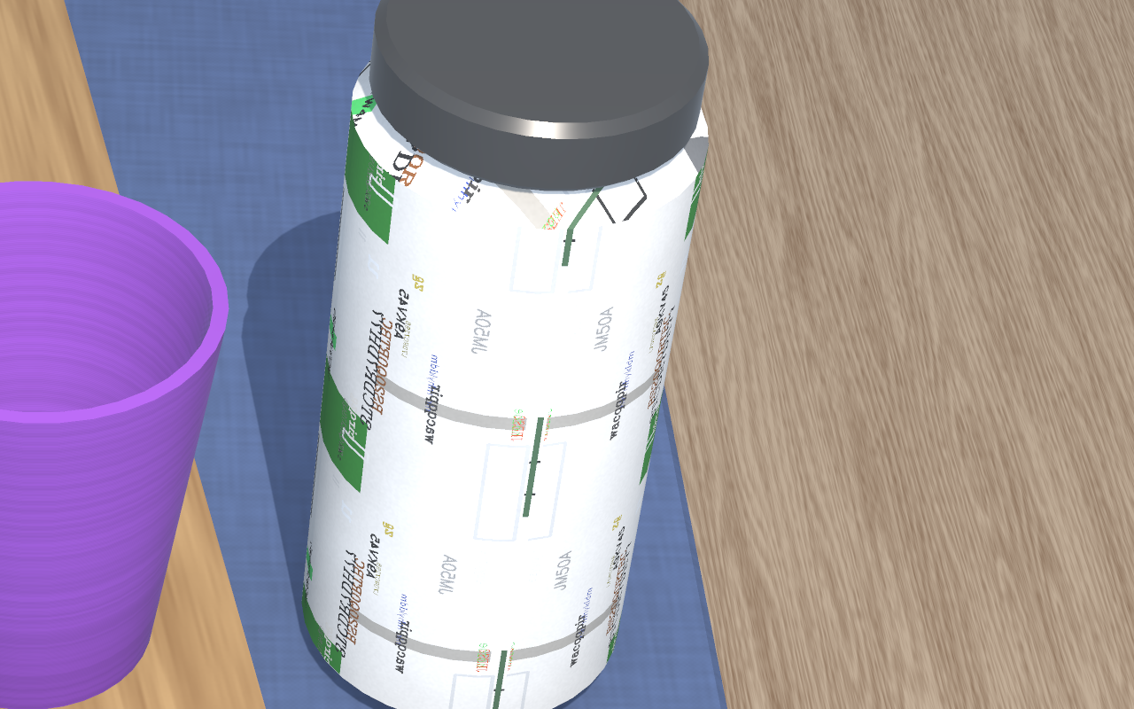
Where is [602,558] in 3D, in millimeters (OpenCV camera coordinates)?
(7, 40, 660)

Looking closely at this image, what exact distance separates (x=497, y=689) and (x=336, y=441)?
6.2cm

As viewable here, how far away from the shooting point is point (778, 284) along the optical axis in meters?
2.259

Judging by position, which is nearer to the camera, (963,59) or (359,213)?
(359,213)

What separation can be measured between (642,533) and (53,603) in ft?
0.476

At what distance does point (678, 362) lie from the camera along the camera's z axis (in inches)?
85.91

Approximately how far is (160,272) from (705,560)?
139.7 centimetres

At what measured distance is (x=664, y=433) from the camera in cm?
75.9

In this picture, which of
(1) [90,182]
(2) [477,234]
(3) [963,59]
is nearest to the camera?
(2) [477,234]

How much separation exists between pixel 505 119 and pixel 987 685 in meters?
1.446

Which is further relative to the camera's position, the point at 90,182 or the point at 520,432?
the point at 90,182

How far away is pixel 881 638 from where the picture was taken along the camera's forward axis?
2006 millimetres

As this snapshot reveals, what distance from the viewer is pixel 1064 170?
94.54 inches

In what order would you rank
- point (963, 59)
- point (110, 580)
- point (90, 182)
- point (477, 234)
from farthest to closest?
1. point (963, 59)
2. point (90, 182)
3. point (110, 580)
4. point (477, 234)

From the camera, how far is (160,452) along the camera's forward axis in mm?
630

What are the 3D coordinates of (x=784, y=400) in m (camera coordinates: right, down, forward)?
(0.141, 0.030, 2.166)

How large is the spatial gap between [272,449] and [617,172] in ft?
0.563

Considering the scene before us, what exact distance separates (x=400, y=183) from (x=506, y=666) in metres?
0.115

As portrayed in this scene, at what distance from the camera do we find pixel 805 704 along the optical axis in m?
1.955

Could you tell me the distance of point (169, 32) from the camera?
0.856 metres

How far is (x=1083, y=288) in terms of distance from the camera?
2.297 meters

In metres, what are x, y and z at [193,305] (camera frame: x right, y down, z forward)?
(-0.073, -0.010, 0.652)

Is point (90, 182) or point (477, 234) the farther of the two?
point (90, 182)
